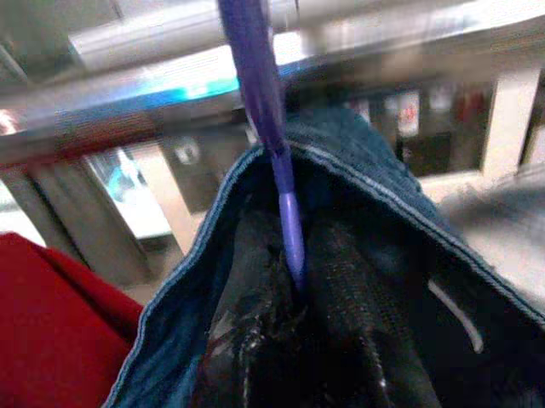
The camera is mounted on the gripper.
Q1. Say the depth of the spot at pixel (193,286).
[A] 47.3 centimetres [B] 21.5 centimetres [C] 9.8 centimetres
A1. [C] 9.8 centimetres

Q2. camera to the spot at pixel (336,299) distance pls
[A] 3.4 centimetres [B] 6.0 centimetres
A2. [B] 6.0 centimetres

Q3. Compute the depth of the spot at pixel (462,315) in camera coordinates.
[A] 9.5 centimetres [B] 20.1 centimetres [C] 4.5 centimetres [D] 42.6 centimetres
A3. [A] 9.5 centimetres

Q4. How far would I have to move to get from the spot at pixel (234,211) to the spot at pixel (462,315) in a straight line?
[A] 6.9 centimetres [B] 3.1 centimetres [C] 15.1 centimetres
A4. [A] 6.9 centimetres

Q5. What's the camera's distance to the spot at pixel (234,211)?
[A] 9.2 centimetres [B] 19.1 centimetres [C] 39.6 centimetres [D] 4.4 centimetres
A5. [A] 9.2 centimetres

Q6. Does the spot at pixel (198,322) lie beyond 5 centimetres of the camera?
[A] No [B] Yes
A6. [B] Yes

